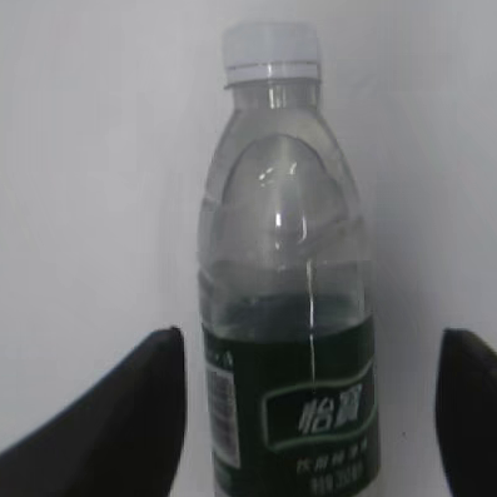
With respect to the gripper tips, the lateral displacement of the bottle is 0.7 cm left.
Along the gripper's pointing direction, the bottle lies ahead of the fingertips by 7.1 cm.
